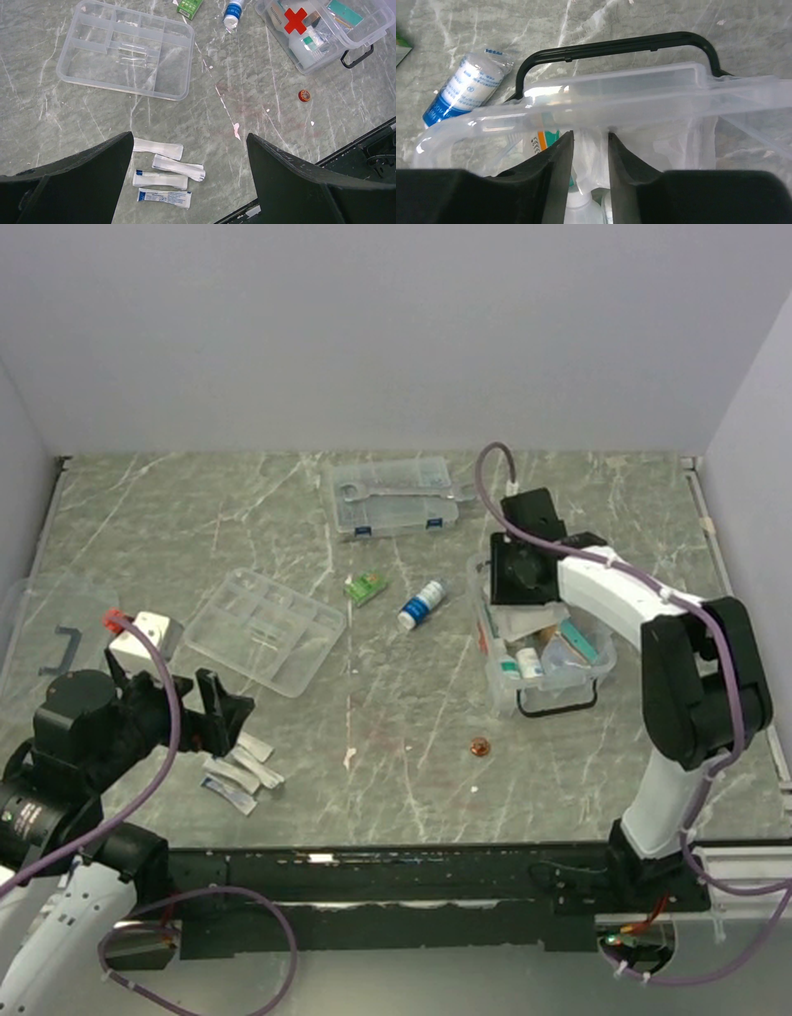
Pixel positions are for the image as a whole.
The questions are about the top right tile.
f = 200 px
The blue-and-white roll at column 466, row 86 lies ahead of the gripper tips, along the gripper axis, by 3.9 cm.
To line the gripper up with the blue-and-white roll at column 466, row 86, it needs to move 10.2 cm left.
